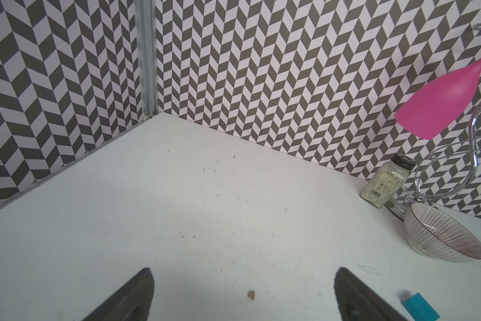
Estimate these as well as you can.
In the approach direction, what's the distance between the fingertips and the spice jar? 11.1 inches from the fingertips.
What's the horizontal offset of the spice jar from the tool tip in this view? Should be 12.8 inches to the right.
